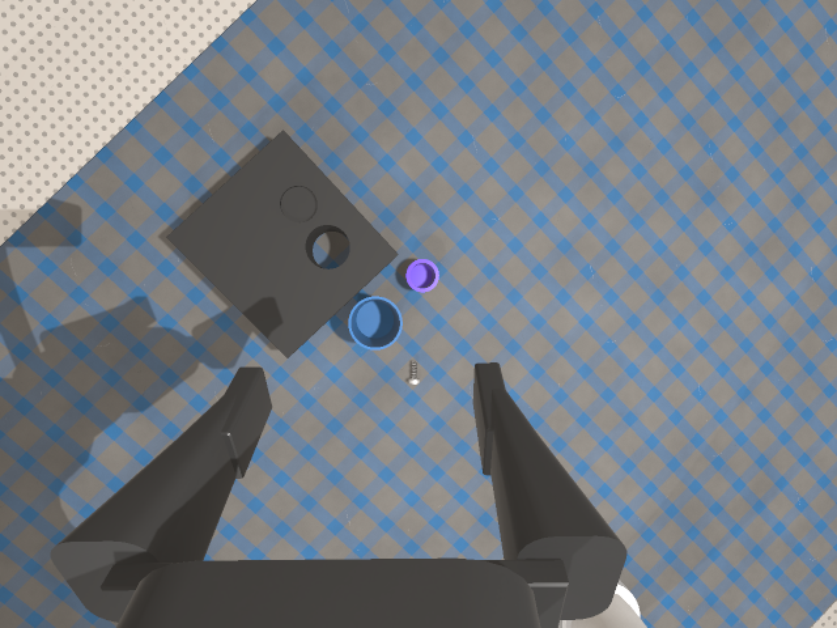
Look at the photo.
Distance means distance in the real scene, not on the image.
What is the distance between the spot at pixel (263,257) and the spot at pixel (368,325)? 0.123 metres
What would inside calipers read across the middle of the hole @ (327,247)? 0.040 metres
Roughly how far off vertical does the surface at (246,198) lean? 90°
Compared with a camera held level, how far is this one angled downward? 83°
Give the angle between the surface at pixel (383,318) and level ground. 0°
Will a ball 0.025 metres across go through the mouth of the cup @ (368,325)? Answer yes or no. yes
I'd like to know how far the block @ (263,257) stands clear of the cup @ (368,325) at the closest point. 0.007 metres
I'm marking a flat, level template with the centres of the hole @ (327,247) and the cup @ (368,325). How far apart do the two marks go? 0.082 metres
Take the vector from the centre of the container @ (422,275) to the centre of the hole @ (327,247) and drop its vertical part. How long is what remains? 0.093 metres
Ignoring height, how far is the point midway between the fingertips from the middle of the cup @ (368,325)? 0.005 metres
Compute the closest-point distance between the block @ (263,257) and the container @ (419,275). 0.015 metres
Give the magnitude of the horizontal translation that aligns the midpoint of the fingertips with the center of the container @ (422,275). 0.069 metres
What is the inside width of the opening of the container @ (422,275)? 0.025 metres
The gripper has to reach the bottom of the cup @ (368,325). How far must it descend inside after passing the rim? 0.045 metres
